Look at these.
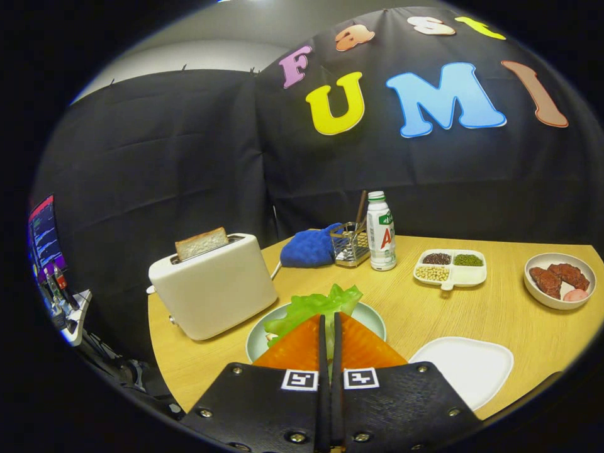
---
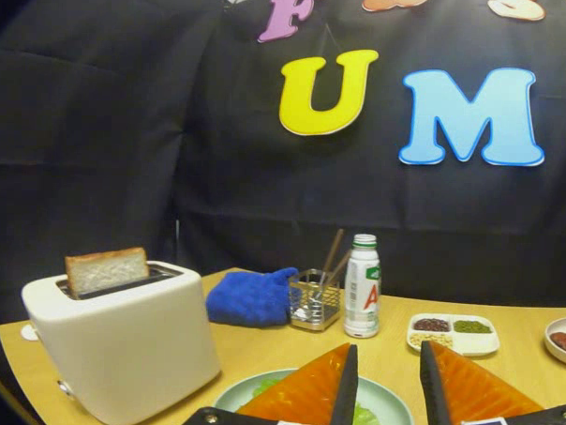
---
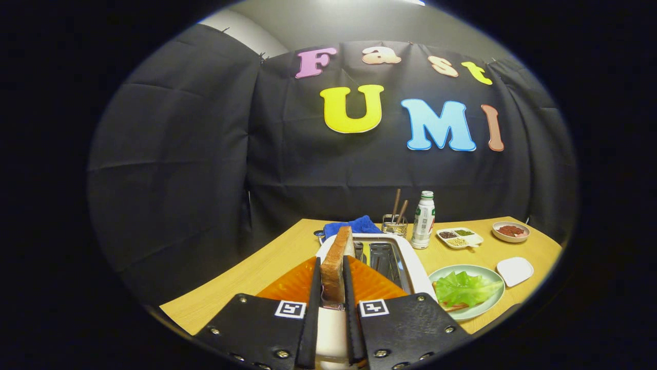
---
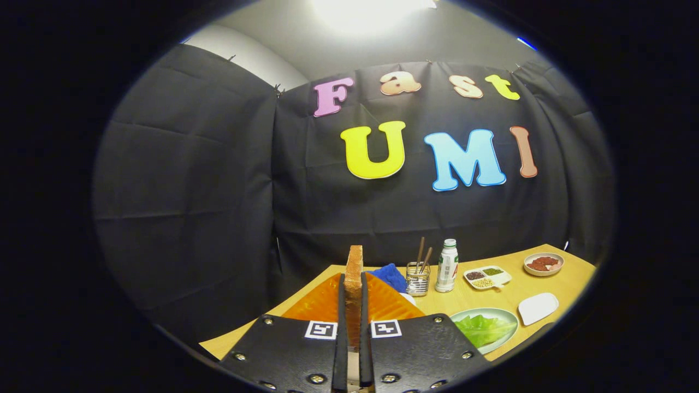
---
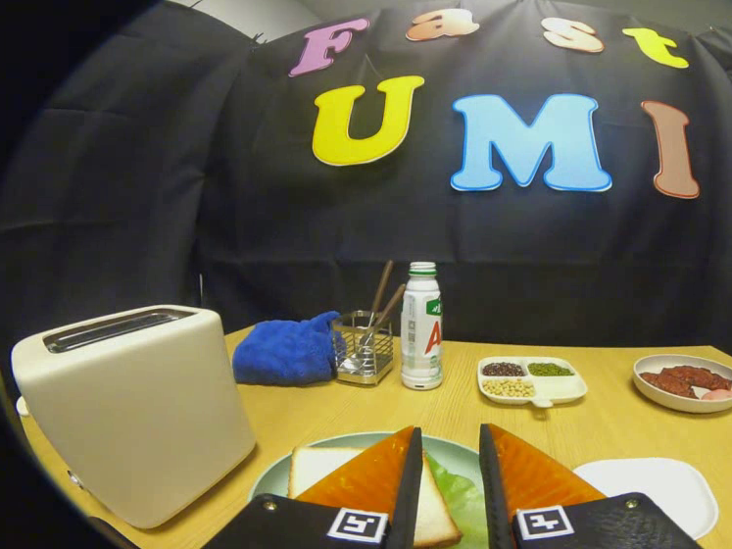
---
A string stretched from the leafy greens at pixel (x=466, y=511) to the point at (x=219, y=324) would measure 0.26 meters.
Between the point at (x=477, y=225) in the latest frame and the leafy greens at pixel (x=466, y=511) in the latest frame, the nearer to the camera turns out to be the leafy greens at pixel (x=466, y=511) in the latest frame.
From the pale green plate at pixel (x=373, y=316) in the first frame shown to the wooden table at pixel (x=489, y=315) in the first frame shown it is 0.20 meters.
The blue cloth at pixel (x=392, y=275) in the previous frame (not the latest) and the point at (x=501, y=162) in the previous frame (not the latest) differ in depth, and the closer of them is the blue cloth at pixel (x=392, y=275) in the previous frame (not the latest).
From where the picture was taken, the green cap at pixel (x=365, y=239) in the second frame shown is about 0.49 meters away.
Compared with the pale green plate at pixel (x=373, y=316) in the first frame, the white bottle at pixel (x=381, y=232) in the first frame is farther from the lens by 0.16 meters.
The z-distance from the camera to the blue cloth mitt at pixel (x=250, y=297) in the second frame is 0.56 meters.
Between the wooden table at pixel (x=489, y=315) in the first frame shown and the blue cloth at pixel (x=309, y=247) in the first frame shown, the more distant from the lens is the blue cloth.
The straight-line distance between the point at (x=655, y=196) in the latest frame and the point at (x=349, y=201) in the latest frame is 0.75 meters.
